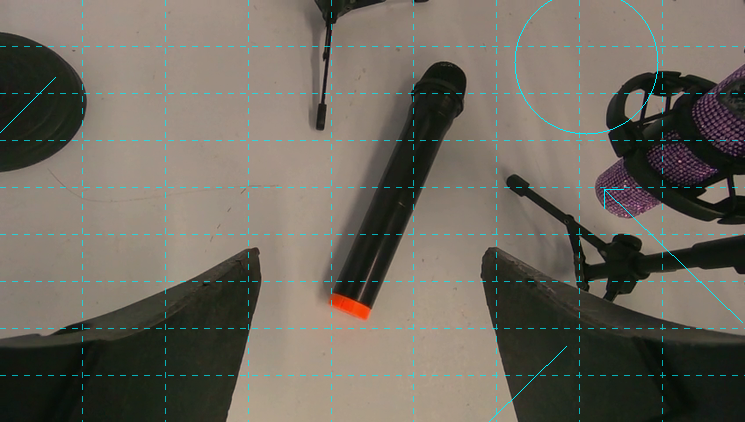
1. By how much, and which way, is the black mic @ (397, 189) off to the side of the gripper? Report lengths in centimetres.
right: 2.0 centimetres
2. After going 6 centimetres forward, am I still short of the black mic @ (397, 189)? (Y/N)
Y
